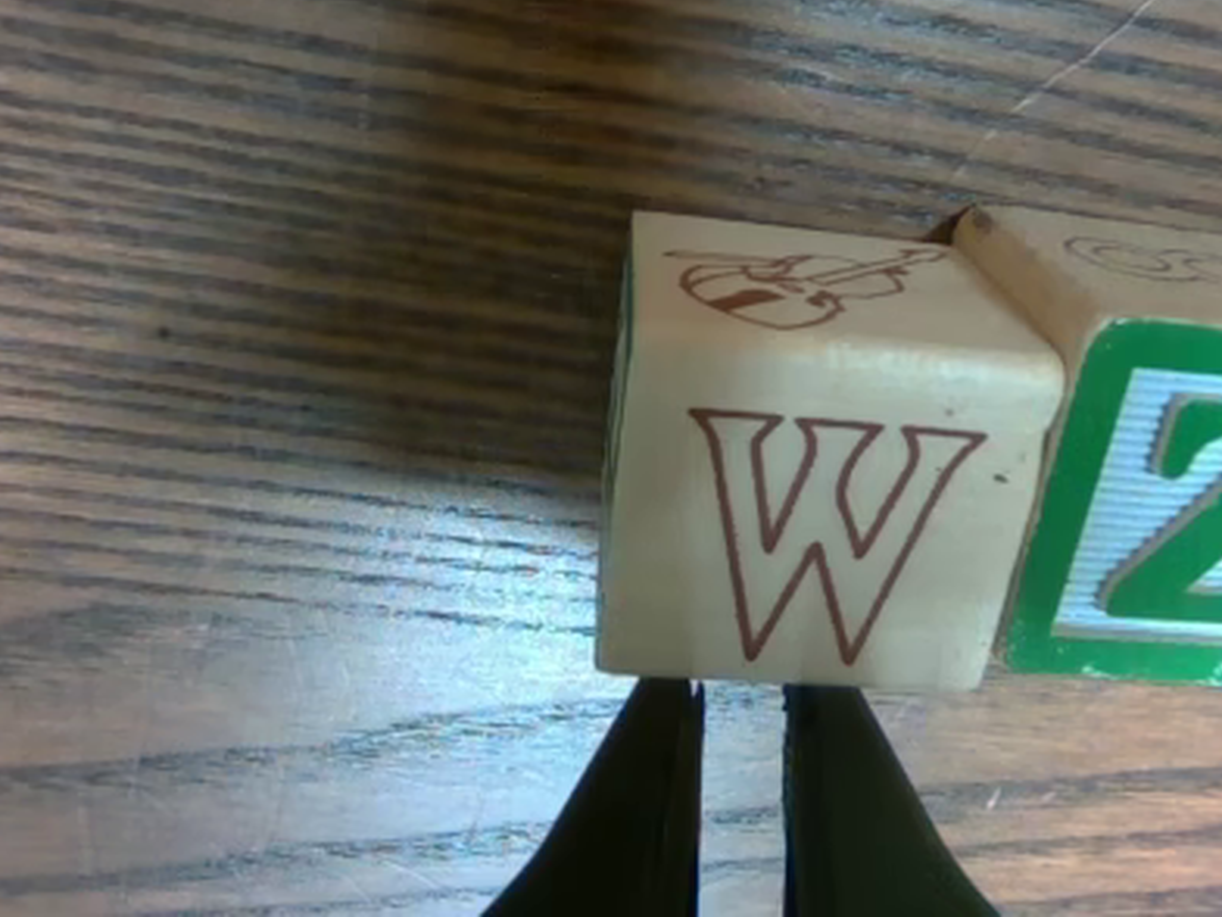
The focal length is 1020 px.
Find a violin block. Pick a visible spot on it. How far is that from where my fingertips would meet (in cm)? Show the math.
Where the fingertips would meet: at (721, 716), depth: about 9.5 cm
Violin block: at (840, 385), depth: about 6.8 cm
Forward = object depth - fingertip depth = 6.8 - 9.5 = -2.7 cm
Right of the fingertips: about 0.8 cm
Down from the fingertips: about -3.2 cm
Straight-line distance = sqrt(forward^2 + right^2 + down^2) = sqrt((-2.7)^2 + 0.8^2 + (-3.2)^2) = 4.3 cm
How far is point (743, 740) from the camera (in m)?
0.118
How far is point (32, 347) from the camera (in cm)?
9.2
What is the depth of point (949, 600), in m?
0.075
